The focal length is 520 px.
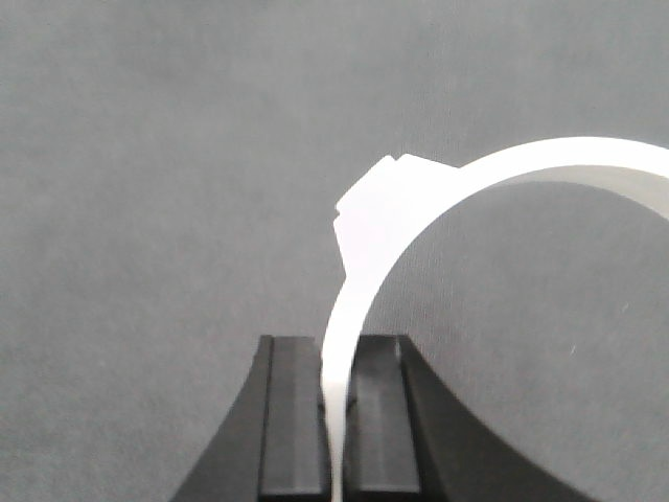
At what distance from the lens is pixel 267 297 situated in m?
0.44

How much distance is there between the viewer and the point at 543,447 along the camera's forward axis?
1.135ft

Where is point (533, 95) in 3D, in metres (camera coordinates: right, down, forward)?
(0.216, -0.150, 0.564)

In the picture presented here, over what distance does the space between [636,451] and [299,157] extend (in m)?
0.38

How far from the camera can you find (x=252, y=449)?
0.08m

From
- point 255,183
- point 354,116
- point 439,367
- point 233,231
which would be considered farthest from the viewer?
point 354,116

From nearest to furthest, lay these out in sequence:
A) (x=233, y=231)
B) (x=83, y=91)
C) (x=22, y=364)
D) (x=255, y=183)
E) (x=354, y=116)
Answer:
(x=22, y=364) → (x=233, y=231) → (x=255, y=183) → (x=354, y=116) → (x=83, y=91)

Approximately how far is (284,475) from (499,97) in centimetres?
55.4

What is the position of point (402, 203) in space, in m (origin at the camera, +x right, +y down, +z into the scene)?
(0.017, -0.008, 0.125)

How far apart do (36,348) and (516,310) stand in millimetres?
386

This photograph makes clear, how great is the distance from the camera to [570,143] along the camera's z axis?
0.383ft

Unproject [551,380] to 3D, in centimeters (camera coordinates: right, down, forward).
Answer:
(15.5, 10.4, 37.2)

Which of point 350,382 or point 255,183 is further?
point 255,183

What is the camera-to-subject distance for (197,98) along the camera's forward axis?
611mm

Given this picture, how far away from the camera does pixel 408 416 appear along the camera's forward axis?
9.2 centimetres

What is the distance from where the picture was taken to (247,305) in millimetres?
432

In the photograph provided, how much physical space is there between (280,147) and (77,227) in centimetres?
21.3

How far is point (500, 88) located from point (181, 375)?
44.2cm

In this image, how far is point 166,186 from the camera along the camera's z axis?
526 mm

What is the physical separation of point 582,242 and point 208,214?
33.7 centimetres

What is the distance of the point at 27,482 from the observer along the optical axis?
1.173 feet

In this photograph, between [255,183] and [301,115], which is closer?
[255,183]

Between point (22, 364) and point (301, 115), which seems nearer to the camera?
point (22, 364)
